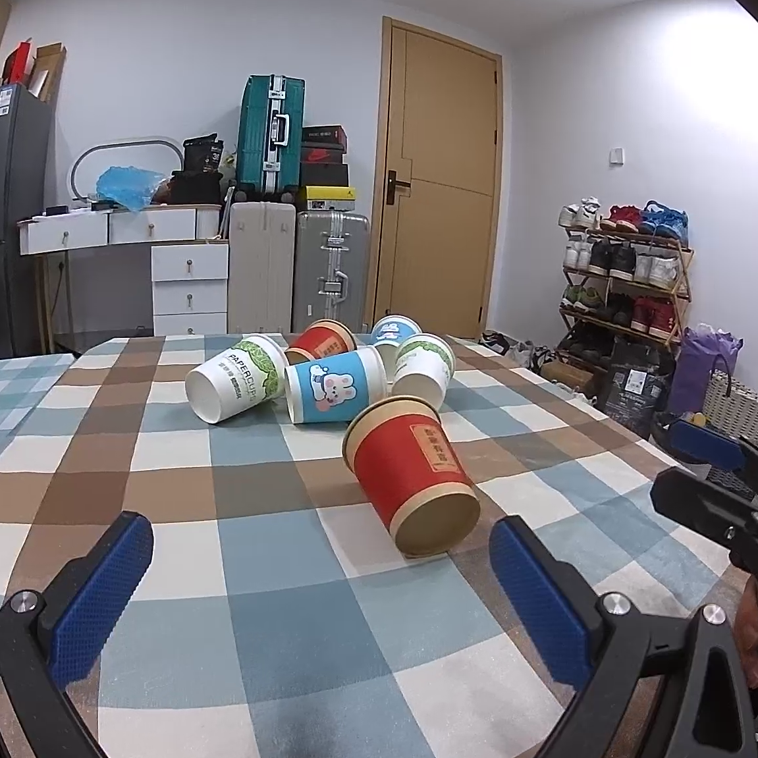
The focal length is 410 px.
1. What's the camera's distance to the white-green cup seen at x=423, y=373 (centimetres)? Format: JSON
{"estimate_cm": 38.6}
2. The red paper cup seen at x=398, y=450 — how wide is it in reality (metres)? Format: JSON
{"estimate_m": 0.057}
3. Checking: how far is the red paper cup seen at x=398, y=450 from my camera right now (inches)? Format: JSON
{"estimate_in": 9.2}
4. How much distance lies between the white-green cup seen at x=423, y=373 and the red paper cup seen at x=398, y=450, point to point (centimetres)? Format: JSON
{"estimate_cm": 17.1}
